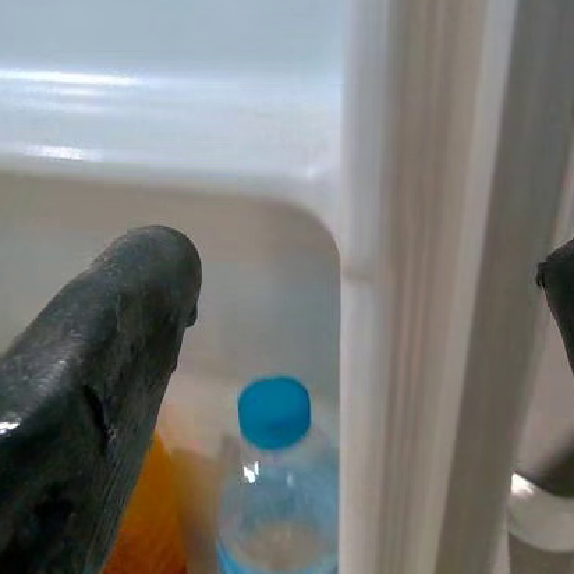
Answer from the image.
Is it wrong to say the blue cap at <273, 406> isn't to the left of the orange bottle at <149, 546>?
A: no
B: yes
A
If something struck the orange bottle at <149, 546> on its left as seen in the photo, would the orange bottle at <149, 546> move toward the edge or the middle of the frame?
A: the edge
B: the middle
B
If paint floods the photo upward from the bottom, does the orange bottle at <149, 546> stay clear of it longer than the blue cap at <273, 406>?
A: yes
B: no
B
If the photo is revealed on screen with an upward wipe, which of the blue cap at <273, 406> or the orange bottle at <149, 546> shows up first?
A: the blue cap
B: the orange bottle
B
